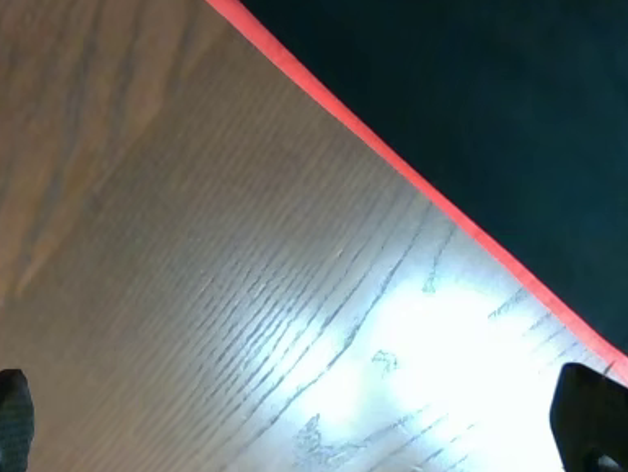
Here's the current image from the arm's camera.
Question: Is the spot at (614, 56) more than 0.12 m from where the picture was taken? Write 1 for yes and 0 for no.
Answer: 1

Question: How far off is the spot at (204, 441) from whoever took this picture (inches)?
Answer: ~12.9 in.

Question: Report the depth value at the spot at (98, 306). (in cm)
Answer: ~29.5 cm.

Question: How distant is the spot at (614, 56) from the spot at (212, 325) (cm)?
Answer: ~25.3 cm.

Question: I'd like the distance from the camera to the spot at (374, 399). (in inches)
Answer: ~12.8 in.

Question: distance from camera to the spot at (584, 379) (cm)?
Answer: ~8.9 cm.

